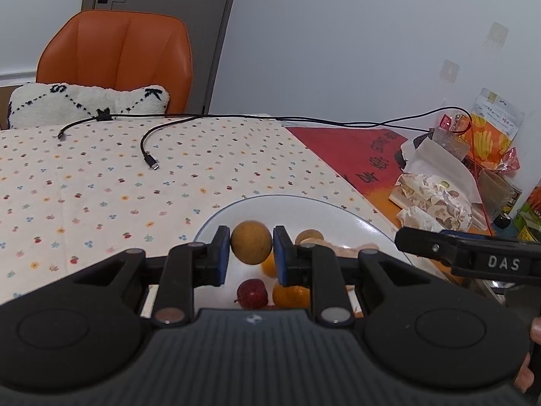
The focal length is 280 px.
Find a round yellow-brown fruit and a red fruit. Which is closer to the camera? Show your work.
Round yellow-brown fruit: pixel (251, 243), depth ~ 14.3 cm
Red fruit: pixel (252, 293), depth ~ 18.3 cm
Depths: 14.3 < 18.3
Answer: round yellow-brown fruit
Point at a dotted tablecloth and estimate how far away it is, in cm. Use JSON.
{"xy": [65, 177], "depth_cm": 26.6}
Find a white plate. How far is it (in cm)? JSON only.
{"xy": [274, 197], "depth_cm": 27.0}
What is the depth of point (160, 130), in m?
0.415
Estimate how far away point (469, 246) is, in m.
0.118
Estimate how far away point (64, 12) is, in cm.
104.2
